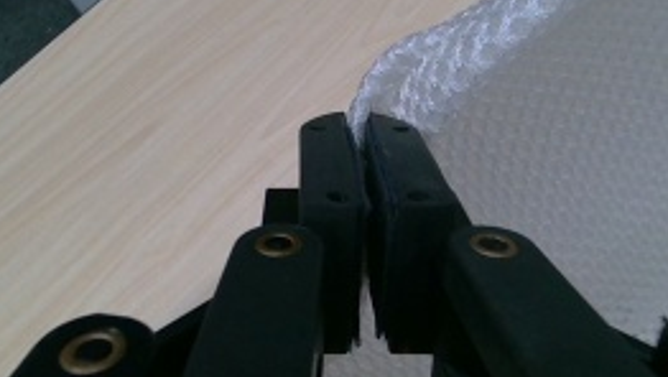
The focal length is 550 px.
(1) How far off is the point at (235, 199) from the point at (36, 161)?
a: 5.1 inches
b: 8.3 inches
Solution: a
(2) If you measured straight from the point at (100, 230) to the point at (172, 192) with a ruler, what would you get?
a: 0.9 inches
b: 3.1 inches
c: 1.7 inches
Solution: c
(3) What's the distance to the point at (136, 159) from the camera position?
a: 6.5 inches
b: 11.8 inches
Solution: b
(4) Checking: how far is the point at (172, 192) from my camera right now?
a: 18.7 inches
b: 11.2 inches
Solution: b
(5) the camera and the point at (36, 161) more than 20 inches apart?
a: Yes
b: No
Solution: b
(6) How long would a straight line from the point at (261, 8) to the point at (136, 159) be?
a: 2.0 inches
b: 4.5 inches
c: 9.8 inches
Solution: b
